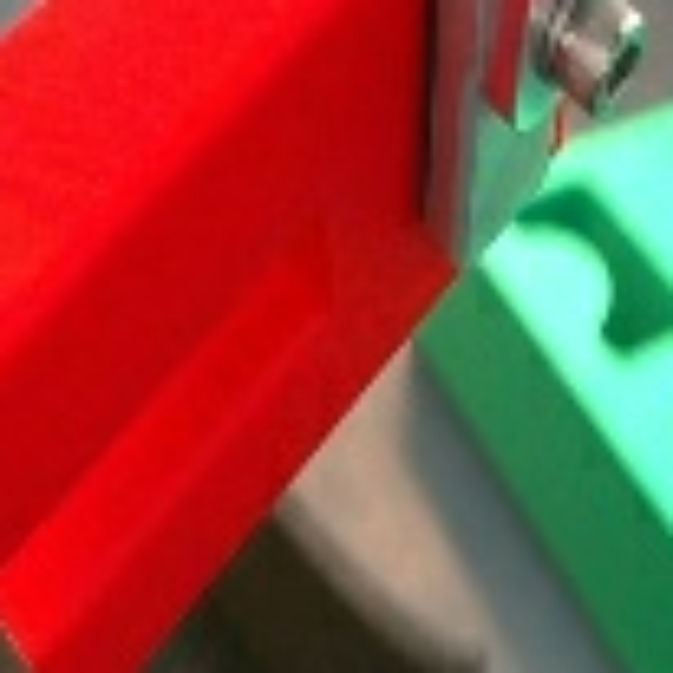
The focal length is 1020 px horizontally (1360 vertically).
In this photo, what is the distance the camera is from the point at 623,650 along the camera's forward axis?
0.985 feet

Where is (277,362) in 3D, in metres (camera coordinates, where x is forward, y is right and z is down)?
(0.141, -0.008, 0.003)

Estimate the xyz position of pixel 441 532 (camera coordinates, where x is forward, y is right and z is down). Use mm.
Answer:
(325, 33, 47)

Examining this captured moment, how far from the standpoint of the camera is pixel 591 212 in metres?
0.356

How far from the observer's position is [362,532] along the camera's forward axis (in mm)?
322

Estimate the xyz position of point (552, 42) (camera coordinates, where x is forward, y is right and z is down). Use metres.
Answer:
(0.125, 0.027, -0.027)

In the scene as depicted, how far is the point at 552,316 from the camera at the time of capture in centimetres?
31.3

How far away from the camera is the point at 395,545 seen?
320mm

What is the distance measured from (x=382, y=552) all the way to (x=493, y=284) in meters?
0.072

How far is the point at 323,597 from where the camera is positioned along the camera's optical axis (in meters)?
0.244

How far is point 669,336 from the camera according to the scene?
334 millimetres

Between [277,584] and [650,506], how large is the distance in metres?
0.103

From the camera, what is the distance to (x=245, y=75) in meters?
0.112

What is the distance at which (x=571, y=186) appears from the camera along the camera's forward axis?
355 millimetres
